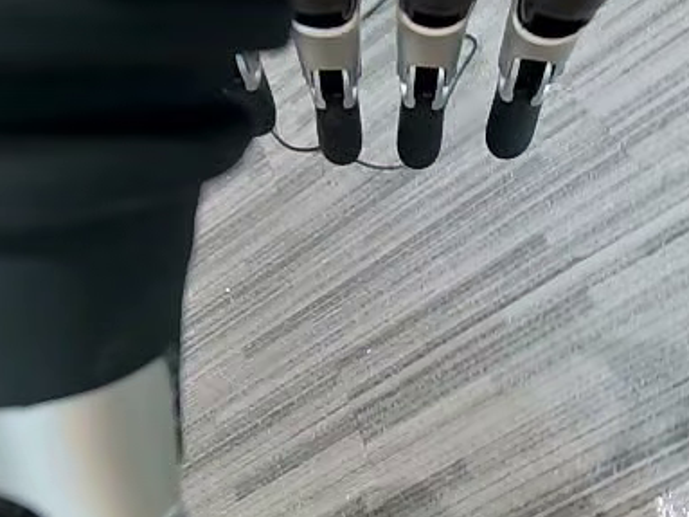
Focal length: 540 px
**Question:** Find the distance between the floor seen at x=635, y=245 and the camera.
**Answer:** The floor seen at x=635, y=245 sits about 26.3 inches away.

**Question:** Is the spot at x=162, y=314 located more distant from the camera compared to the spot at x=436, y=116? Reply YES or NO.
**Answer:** NO.

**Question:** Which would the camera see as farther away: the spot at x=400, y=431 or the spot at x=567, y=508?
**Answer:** That's the spot at x=400, y=431.

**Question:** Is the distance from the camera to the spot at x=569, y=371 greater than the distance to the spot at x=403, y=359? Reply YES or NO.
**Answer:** NO.

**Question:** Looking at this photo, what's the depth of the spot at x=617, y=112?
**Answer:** It's 29.1 inches away.

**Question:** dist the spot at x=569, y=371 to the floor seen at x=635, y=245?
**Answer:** Estimated: 7.2 inches.

